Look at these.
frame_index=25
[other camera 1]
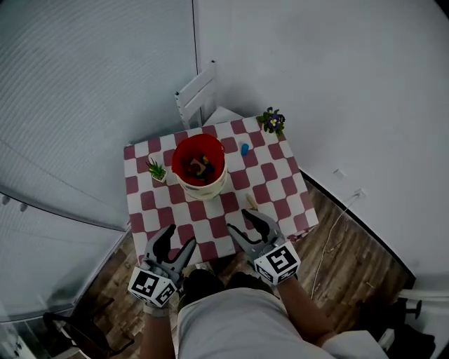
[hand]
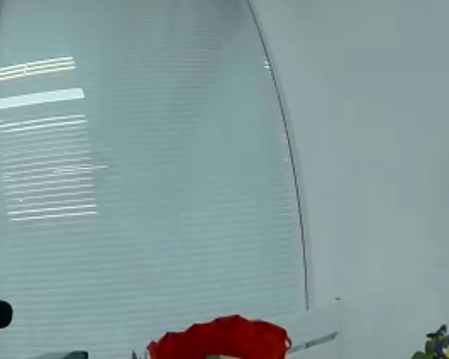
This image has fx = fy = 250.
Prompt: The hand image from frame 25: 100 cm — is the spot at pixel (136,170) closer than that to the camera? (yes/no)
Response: Yes.

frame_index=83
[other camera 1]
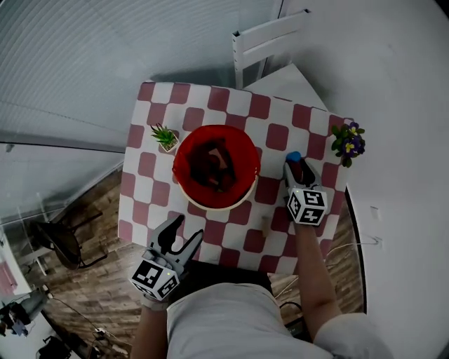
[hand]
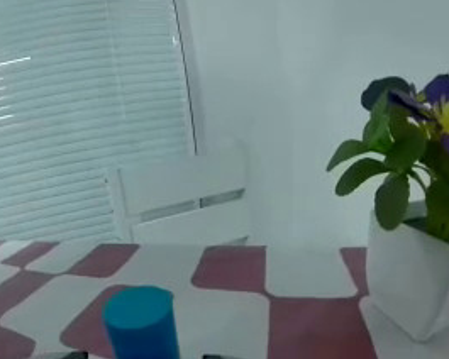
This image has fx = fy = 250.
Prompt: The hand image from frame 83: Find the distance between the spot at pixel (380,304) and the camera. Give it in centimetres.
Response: 15.3 cm.

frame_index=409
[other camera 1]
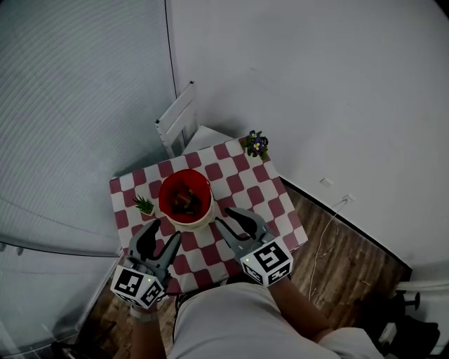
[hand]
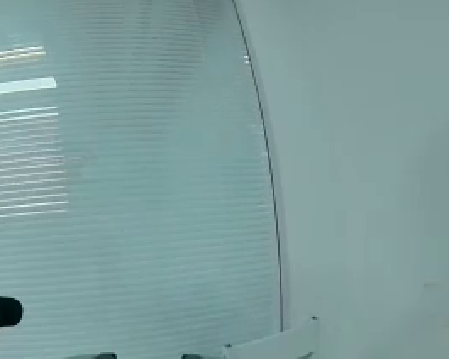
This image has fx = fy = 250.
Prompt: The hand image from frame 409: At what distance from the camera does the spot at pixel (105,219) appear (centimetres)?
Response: 61.8 cm.

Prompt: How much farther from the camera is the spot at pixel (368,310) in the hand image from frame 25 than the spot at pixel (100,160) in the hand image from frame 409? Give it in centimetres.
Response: 18.2 cm.

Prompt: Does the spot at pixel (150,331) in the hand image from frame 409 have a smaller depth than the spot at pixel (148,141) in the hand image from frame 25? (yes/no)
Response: Yes.

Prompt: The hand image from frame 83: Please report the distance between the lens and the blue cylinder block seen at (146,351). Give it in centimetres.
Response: 7.6 cm.

